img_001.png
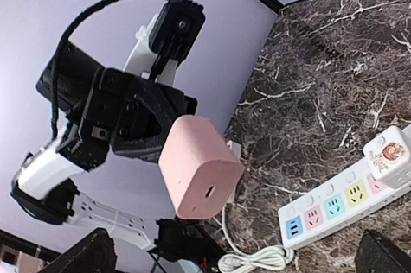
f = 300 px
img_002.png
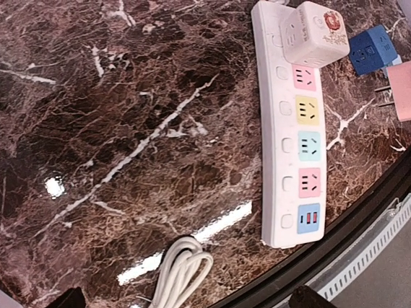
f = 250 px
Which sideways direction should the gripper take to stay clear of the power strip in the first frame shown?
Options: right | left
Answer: left
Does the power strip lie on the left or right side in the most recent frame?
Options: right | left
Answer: right
